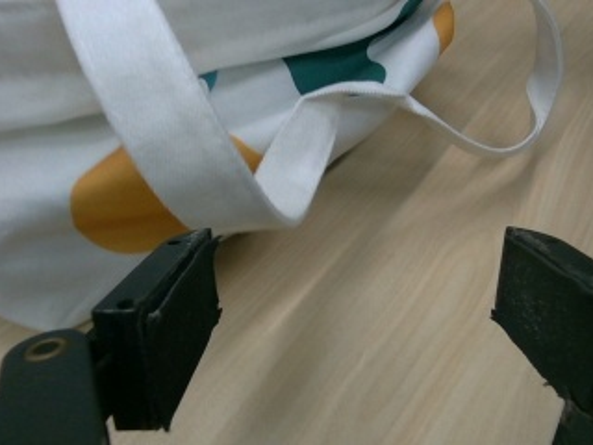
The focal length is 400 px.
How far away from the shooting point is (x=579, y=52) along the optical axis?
1.159 ft

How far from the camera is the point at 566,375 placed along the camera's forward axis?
7.2cm

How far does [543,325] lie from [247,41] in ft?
0.533

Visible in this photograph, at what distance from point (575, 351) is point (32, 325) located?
7.86 inches

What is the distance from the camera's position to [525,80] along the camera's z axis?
1.066 ft

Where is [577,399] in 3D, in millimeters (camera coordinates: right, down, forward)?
(51, 32, 69)

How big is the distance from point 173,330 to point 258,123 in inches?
4.60

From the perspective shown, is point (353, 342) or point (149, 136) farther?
point (353, 342)

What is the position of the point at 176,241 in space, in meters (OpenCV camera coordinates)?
(-0.026, 0.004, 0.092)

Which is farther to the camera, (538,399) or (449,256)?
(449,256)

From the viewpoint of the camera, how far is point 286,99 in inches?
7.97

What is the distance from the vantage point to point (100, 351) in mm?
67

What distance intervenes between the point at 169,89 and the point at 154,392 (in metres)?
0.068

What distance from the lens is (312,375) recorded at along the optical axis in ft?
0.574

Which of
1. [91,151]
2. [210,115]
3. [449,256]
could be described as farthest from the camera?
[449,256]

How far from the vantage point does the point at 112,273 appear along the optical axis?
0.187 m

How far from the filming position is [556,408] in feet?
0.530

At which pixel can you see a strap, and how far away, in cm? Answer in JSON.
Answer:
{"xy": [164, 121], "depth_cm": 10.1}
